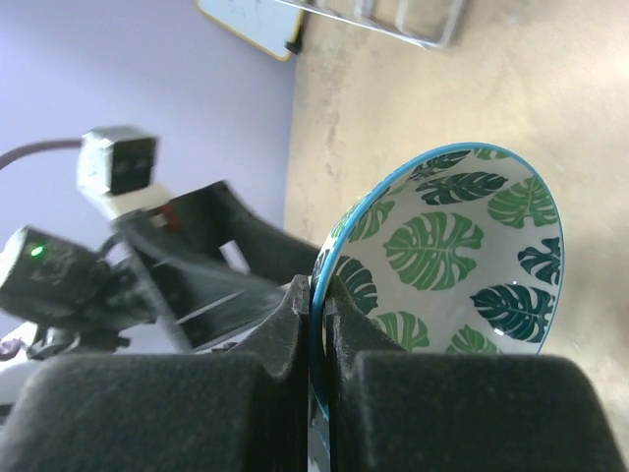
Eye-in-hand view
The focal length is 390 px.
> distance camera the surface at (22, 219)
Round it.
0.74 m
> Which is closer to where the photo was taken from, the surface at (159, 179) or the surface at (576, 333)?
The surface at (576, 333)
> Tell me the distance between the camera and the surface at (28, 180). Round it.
0.73 m
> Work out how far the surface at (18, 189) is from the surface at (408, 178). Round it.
0.85 m
